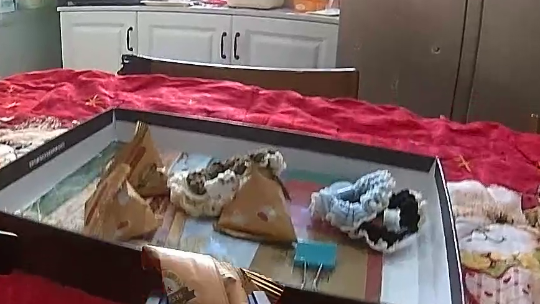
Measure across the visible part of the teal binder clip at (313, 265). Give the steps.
Actual size ≈ 2.6 cm
Endpoints: (292, 263), (334, 267)
Size in the image = √((334 - 292)² + (267 - 263)²) = 42 px
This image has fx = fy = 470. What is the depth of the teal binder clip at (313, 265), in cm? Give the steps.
Depth = focal length × actual size / size in the image = 470 × 2.6 / 42 = 29.1 cm
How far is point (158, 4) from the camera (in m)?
1.914
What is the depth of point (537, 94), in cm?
115.2
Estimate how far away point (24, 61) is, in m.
2.110
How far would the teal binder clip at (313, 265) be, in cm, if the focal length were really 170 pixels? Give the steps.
Depth = focal length × actual size / size in the image = 170 × 2.6 / 42 = 10.5 cm
